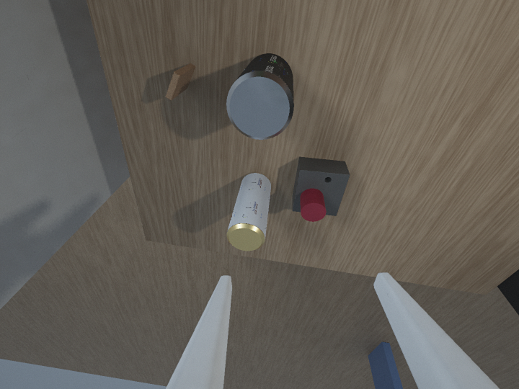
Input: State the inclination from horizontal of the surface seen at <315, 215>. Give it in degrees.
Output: 0 degrees.
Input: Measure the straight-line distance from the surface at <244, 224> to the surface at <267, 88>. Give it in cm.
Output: 17cm.
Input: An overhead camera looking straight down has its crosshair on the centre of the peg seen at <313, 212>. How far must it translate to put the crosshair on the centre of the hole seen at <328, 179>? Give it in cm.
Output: 4cm.
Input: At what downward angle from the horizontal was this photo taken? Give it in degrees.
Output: 53 degrees.
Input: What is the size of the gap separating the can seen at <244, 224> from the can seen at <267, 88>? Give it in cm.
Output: 11cm.
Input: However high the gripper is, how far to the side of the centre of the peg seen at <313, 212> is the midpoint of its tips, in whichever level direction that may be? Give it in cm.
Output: 14cm.
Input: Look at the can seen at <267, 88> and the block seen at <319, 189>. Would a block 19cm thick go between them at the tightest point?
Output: No.
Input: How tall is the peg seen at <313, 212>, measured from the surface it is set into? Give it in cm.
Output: 4cm.
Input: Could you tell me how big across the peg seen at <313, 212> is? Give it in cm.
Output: 4cm.
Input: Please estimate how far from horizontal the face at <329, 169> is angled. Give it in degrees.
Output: 89 degrees.
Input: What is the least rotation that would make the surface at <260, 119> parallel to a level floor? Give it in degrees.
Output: 0 degrees.
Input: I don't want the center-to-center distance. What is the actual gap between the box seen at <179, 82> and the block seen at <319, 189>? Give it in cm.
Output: 20cm.
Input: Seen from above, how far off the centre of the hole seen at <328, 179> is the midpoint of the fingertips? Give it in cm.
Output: 12cm.
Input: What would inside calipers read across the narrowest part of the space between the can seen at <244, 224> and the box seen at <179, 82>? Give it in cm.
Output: 16cm.
